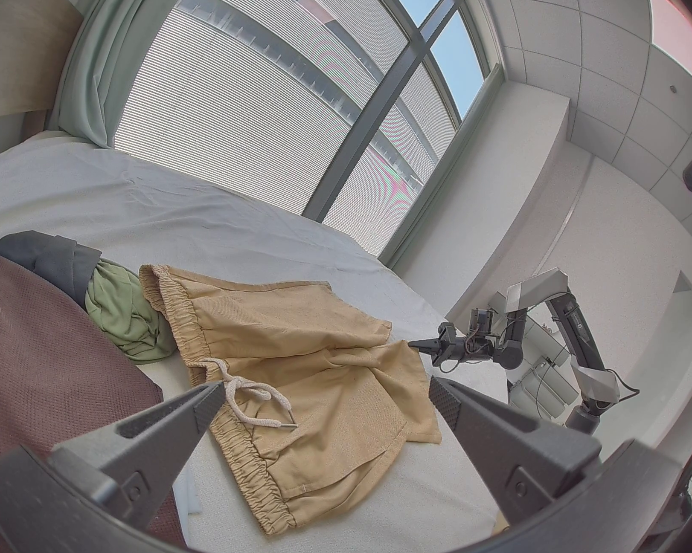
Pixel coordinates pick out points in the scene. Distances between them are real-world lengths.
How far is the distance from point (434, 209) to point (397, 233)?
1.483 feet

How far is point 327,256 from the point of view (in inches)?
35.53

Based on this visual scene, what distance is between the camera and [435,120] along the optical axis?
5.740 ft

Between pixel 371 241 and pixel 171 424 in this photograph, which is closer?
pixel 171 424

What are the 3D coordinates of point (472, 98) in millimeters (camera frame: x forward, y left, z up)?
(1873, -1465, 1967)

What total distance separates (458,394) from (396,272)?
2295 millimetres

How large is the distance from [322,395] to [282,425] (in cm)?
8.2

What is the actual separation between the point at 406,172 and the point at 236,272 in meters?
1.912

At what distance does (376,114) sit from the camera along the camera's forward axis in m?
1.292

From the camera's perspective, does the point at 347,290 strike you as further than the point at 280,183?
No

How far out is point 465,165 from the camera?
195.0cm

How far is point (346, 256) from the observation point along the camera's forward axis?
1.096 metres

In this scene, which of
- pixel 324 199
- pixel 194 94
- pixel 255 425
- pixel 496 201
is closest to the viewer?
pixel 255 425

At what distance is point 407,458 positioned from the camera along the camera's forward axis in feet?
0.857

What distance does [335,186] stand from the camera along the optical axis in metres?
1.457

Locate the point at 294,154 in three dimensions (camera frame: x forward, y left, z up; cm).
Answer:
(123.5, 30.8, 76.2)

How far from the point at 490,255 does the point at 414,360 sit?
1.830 metres

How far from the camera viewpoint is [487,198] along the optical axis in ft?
6.037

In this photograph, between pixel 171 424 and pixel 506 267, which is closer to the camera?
pixel 171 424

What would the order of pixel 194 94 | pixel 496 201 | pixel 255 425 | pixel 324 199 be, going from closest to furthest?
pixel 255 425 < pixel 194 94 < pixel 324 199 < pixel 496 201

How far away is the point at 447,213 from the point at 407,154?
70.1 centimetres

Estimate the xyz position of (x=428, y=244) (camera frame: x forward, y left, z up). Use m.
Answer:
(2.161, -0.833, 0.318)

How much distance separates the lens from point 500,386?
76.6 centimetres
